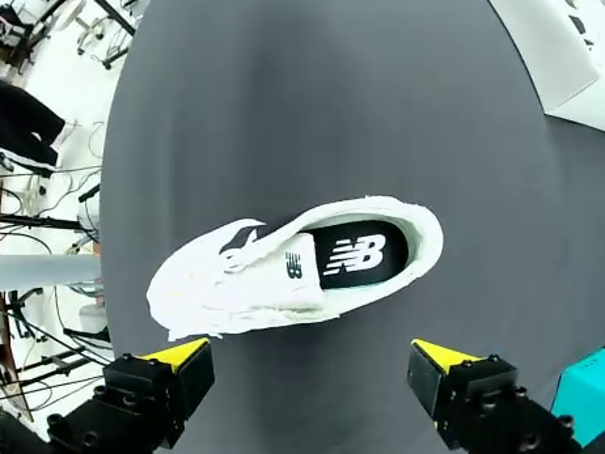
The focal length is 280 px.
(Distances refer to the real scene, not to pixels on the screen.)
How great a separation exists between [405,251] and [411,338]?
11.3 centimetres

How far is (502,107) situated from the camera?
0.275 meters

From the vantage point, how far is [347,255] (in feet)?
0.792

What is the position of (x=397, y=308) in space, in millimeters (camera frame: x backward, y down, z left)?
(-274, 87, -102)

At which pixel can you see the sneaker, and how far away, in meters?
(292, 268), 0.193 meters

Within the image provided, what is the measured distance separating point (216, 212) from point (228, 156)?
68 millimetres

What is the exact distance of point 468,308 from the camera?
263mm

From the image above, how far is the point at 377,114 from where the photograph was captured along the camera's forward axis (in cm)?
29.3

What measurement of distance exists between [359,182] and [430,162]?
8.7cm

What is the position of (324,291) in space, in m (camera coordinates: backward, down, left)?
(-0.240, 0.057, -0.019)

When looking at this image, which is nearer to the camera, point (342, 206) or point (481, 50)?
point (342, 206)

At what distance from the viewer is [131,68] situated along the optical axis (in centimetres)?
35.2

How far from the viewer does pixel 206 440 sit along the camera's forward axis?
286 millimetres

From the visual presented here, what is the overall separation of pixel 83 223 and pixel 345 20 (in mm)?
1060

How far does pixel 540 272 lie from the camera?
252mm

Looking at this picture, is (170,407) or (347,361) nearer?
(170,407)

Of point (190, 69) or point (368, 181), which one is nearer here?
point (368, 181)

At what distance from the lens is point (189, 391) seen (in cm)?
7.7
